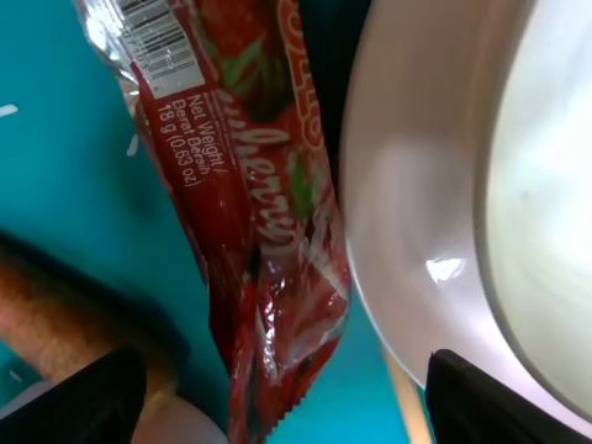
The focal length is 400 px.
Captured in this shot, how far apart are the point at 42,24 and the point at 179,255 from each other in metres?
0.069

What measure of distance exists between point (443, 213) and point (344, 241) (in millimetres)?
26

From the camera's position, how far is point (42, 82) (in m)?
0.101

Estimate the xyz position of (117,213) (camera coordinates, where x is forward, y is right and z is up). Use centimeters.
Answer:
(11.8, -5.3, 0.2)

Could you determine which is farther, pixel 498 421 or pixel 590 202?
pixel 590 202

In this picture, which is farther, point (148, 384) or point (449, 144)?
point (148, 384)

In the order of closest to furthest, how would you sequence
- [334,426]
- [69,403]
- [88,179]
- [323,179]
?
[69,403], [323,179], [88,179], [334,426]

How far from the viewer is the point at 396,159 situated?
0.307 feet

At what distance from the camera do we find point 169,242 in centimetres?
12.1

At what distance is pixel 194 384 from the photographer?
152 millimetres

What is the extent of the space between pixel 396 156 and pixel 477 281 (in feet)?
0.140

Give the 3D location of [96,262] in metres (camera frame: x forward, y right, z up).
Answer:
(0.128, -0.064, -0.013)

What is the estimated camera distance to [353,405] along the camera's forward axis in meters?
0.149

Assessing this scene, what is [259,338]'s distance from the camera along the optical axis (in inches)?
3.82

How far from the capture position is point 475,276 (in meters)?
0.107

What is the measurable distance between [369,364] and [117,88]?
11.5 cm

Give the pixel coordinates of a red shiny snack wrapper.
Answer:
(263,222)

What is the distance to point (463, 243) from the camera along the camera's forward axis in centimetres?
10.3
